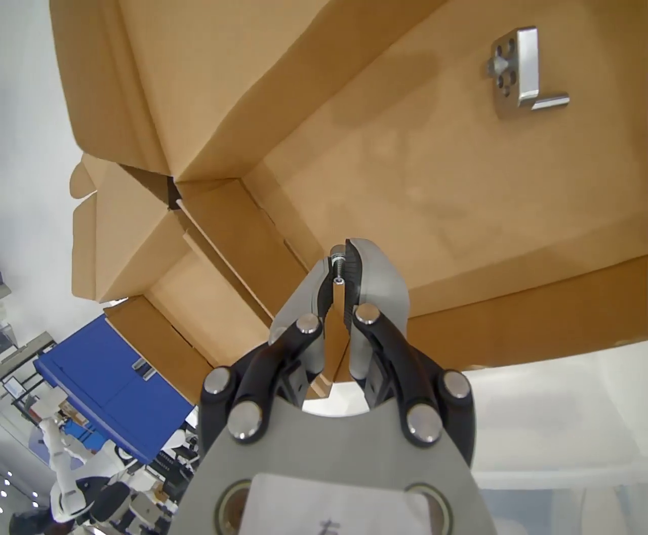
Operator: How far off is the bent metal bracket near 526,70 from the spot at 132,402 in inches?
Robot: 57 inches
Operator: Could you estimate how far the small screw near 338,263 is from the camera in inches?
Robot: 5 inches
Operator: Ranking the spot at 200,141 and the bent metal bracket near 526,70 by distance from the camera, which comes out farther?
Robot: the spot at 200,141
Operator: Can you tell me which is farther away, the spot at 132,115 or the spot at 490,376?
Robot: the spot at 490,376
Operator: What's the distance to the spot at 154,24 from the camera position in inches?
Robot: 6 inches
